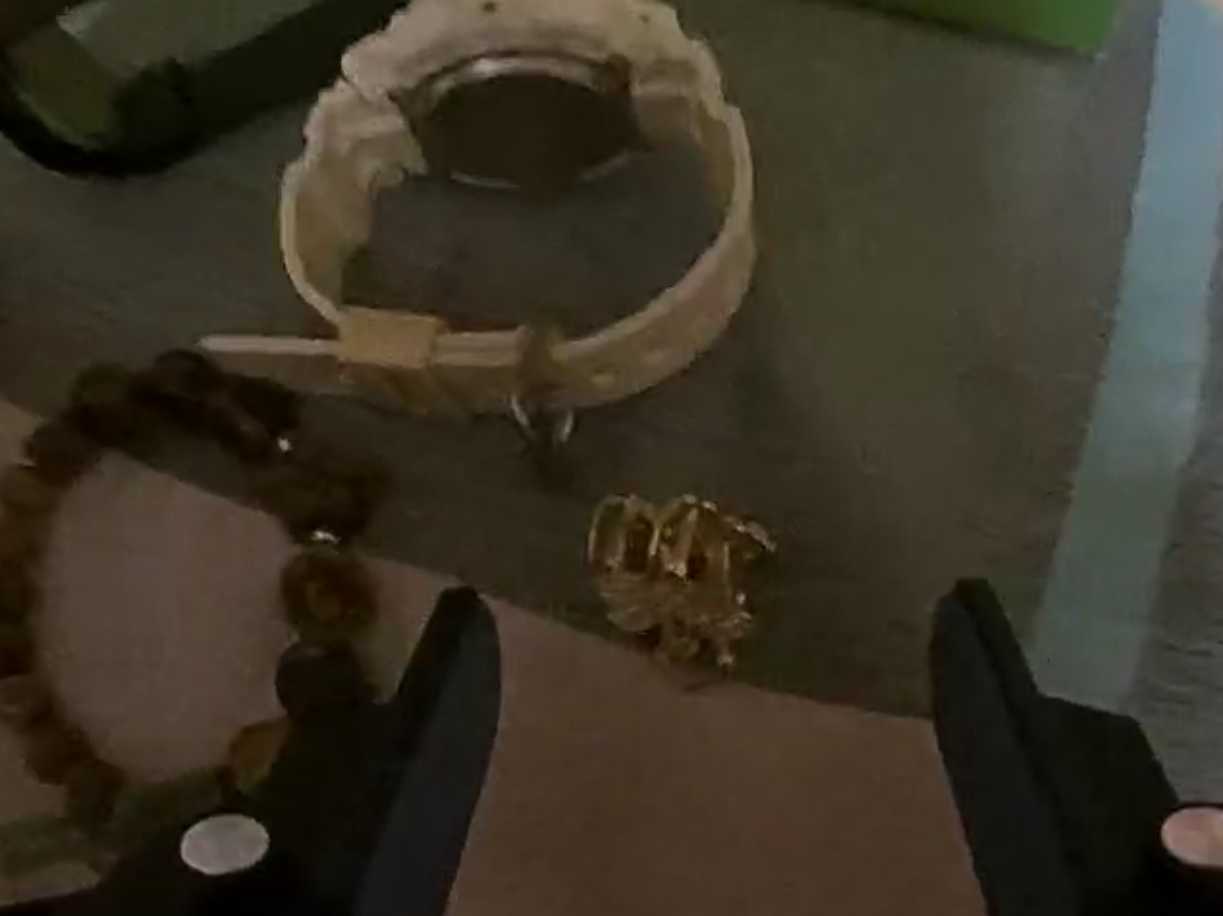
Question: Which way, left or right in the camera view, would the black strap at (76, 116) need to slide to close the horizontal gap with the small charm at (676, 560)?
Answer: right

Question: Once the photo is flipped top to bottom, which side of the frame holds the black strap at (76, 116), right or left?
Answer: left

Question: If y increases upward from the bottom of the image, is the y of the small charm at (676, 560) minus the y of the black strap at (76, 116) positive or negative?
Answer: negative

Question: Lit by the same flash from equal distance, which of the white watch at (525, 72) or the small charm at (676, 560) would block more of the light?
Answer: the white watch

